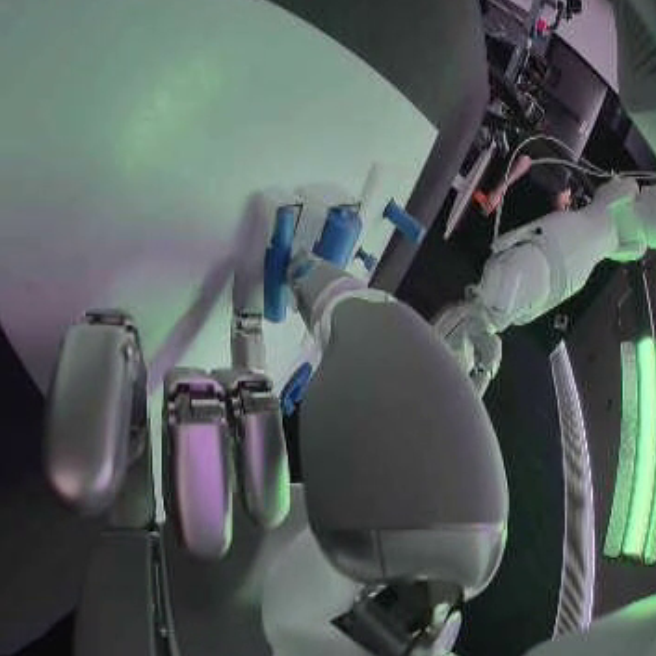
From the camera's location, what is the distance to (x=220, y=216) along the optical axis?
0.328ft

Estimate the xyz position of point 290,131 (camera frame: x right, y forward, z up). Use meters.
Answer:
(-0.015, 0.104, 0.074)

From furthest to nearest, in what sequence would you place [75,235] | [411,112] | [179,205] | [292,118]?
[411,112] → [292,118] → [179,205] → [75,235]

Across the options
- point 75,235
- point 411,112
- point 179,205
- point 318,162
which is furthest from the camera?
point 411,112

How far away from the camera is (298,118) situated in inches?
4.06

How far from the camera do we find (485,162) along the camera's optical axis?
1.243 m

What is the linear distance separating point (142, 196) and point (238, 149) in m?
0.042

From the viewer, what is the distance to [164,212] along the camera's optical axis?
0.076 m

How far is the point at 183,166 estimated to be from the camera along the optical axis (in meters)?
0.073

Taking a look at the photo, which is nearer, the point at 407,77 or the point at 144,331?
the point at 144,331

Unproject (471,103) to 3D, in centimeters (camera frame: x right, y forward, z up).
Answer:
(25.5, 33.5, 30.4)

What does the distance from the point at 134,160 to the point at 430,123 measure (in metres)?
0.283

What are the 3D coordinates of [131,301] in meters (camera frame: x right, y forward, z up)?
(-0.079, 0.081, 0.010)

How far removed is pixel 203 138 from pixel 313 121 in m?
0.061

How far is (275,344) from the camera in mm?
228

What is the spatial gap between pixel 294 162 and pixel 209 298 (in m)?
0.073

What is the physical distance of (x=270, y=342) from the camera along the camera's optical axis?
0.215m

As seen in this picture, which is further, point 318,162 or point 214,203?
point 318,162

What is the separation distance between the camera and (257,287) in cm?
15.3

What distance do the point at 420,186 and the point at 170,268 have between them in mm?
350

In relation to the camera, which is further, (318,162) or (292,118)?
(318,162)

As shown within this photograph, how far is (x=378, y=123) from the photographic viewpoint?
0.517ft

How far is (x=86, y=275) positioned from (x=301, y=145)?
10.8 centimetres
